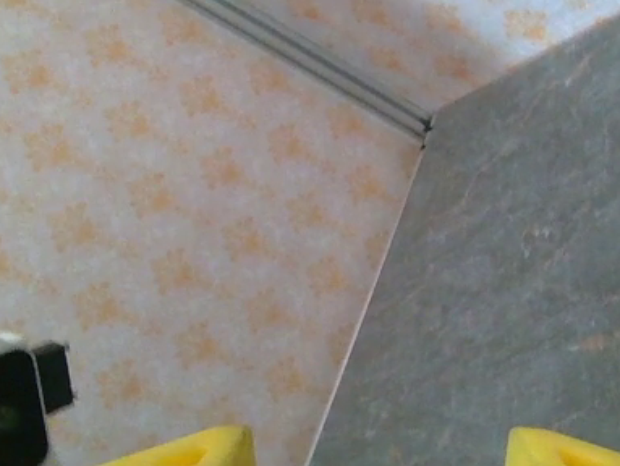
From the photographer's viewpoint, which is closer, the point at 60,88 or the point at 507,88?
the point at 507,88

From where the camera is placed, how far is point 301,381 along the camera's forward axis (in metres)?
0.84

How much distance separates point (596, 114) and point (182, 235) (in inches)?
19.74

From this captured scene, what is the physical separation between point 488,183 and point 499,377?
0.733 ft

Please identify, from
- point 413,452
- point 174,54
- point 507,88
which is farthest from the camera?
point 174,54

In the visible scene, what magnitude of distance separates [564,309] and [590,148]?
0.477 feet

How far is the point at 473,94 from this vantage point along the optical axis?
0.76 m

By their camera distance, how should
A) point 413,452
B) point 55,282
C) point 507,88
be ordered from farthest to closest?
point 55,282, point 507,88, point 413,452

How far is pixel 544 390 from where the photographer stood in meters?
0.43

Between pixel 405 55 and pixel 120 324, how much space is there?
474 mm

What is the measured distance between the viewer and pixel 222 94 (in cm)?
83.1

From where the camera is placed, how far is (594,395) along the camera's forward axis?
393 millimetres

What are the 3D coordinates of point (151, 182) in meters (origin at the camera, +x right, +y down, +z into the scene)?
(-0.190, -0.062, 0.793)

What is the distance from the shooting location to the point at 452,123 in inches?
30.47

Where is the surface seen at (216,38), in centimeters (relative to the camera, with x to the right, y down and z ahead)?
(-12.0, -25.3, 83.2)

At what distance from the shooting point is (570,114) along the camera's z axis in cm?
55.2

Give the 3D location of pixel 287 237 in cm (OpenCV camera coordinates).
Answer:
(-2.8, 0.5, 84.5)

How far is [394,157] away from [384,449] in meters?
0.44

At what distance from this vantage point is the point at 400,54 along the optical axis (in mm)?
786

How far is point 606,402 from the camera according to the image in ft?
1.26

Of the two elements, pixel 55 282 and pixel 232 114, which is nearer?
pixel 55 282

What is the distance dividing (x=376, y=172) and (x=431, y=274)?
27.0 centimetres

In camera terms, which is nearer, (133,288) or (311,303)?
(133,288)
